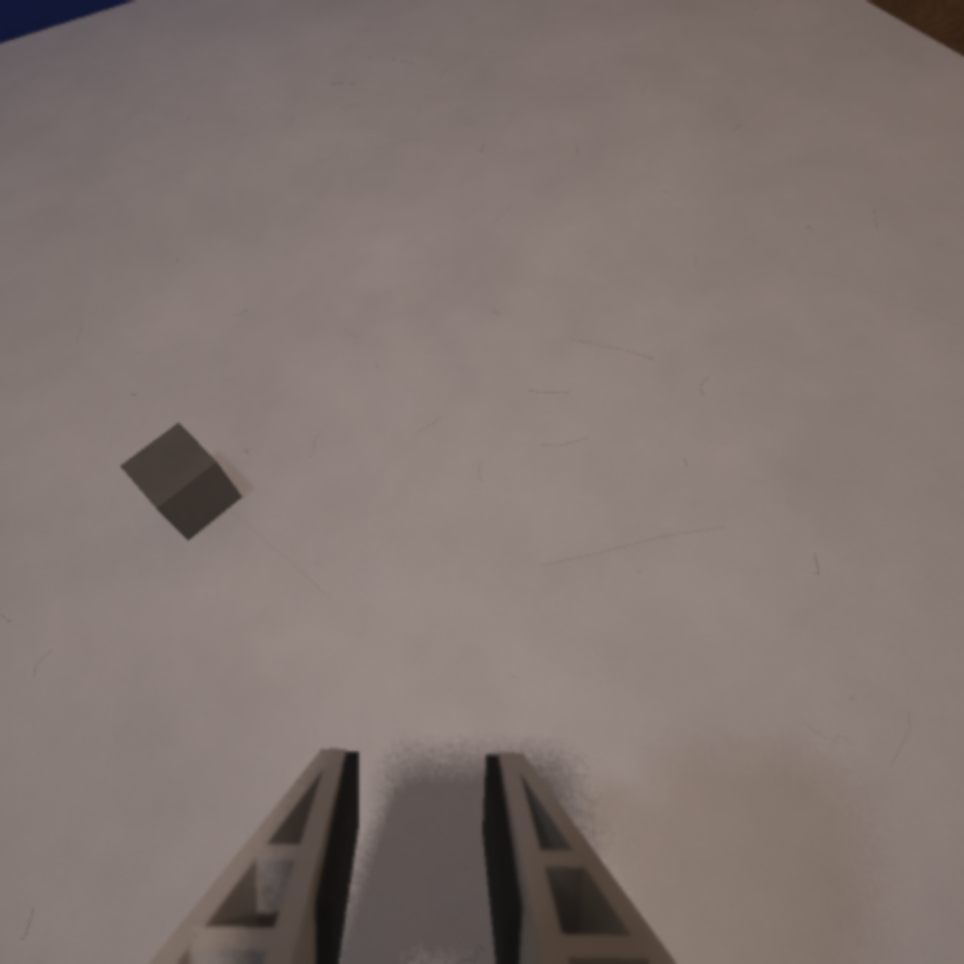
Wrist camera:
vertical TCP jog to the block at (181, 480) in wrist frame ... Up 1.7 cm
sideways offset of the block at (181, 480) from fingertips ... Left 8.6 cm
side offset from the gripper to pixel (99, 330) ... Left 15.6 cm
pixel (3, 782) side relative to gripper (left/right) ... Left
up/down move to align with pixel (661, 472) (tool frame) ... Up 1.8 cm
